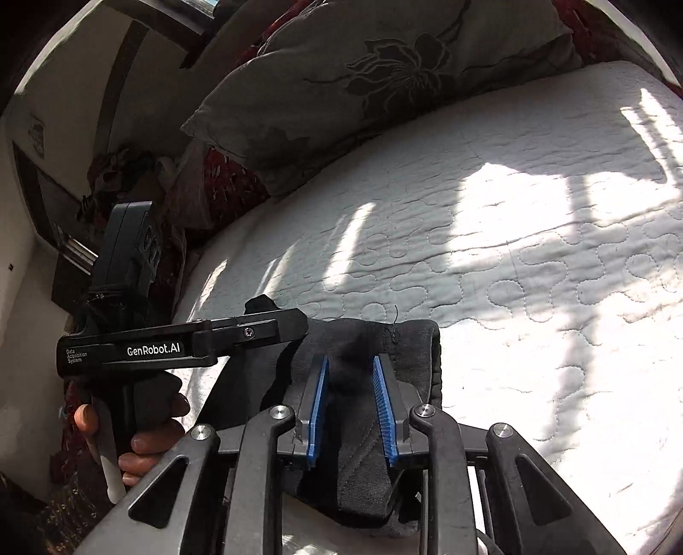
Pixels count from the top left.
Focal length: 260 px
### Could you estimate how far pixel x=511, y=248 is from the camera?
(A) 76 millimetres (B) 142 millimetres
B

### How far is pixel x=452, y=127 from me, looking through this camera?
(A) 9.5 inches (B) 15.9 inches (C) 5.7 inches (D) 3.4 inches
A

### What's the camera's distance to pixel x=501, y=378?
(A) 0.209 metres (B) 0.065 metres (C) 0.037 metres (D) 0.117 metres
D

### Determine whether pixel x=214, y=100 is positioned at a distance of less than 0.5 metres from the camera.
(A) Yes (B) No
A

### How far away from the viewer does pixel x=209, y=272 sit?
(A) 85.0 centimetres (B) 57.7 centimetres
B

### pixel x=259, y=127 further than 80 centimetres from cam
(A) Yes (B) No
B

